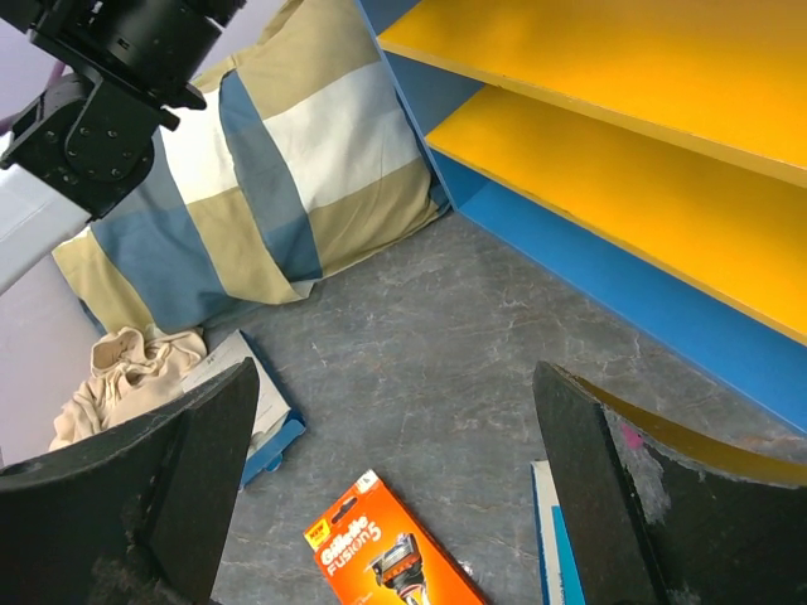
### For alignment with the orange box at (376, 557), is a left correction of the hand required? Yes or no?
Yes

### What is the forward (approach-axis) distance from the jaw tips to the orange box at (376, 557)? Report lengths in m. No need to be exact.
0.04 m

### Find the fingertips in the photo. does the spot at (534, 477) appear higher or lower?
Lower

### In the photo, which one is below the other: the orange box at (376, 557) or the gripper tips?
The orange box at (376, 557)

